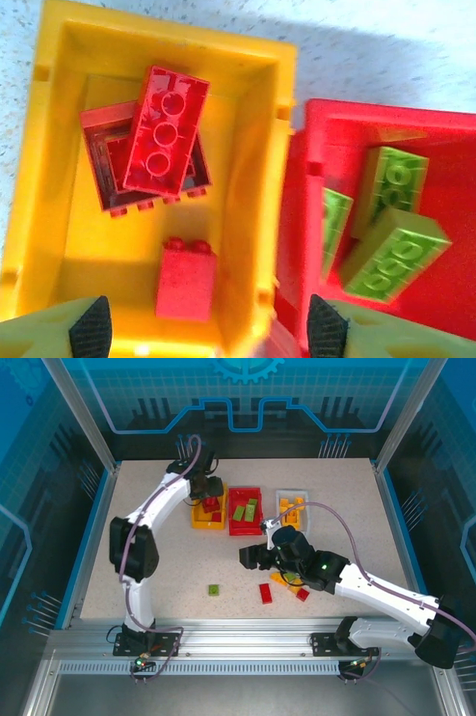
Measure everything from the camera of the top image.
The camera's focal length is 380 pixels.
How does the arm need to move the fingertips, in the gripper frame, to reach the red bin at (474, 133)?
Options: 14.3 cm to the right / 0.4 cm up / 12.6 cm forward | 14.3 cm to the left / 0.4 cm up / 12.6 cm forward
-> 14.3 cm to the right / 0.4 cm up / 12.6 cm forward
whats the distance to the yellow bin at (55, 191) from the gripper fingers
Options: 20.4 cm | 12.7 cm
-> 12.7 cm
